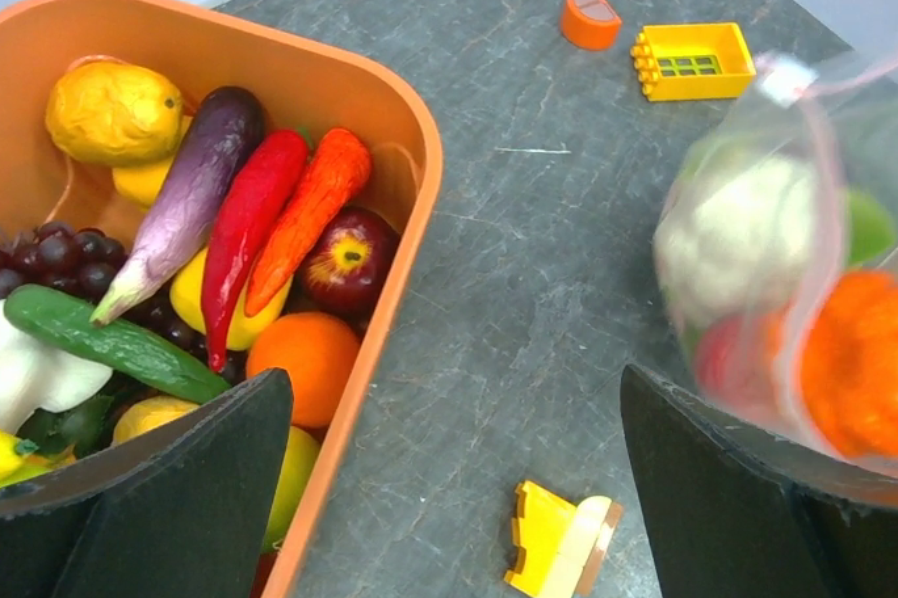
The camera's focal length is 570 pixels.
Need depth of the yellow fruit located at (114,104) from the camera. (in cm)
~32.7 centimeters
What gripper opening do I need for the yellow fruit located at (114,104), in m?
~0.076 meters
